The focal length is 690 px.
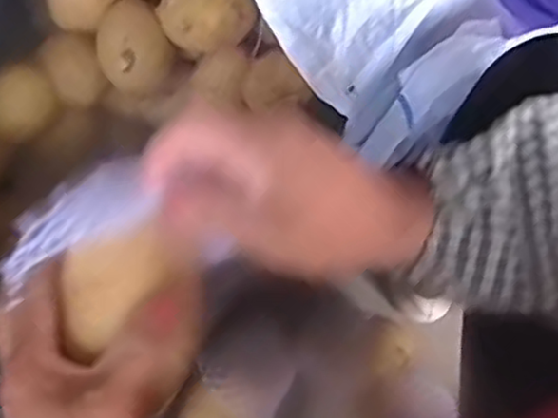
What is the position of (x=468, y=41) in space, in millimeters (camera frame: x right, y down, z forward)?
(140, -124, 528)

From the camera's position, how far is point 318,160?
28.8cm

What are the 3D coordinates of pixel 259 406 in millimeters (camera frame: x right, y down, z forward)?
(-19, 199, 685)

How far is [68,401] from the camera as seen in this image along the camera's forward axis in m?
0.296

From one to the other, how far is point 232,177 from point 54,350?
0.117 meters

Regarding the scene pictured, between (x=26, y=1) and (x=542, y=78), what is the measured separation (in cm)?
45.3

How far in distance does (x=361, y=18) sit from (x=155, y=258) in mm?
293

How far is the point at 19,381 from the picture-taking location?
0.985 ft

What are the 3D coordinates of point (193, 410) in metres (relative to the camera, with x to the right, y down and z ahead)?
(-0.085, 0.200, 0.672)

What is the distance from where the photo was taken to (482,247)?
280 millimetres

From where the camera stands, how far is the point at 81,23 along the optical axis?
672 millimetres

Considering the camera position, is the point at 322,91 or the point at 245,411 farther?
the point at 245,411

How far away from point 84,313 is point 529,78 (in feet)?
1.020

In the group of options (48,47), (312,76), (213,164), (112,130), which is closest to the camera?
(213,164)

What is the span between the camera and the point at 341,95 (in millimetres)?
525

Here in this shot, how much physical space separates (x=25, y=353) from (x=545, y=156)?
0.242 metres

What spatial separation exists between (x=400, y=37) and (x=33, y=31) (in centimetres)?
34.1

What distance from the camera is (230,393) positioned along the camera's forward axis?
2.233 feet

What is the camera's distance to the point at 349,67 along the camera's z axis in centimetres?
52.8

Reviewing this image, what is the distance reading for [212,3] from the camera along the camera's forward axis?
622mm

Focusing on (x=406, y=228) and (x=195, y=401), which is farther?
(x=195, y=401)

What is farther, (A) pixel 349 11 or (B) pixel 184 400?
(B) pixel 184 400

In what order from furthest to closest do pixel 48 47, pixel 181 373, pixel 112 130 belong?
pixel 112 130
pixel 48 47
pixel 181 373
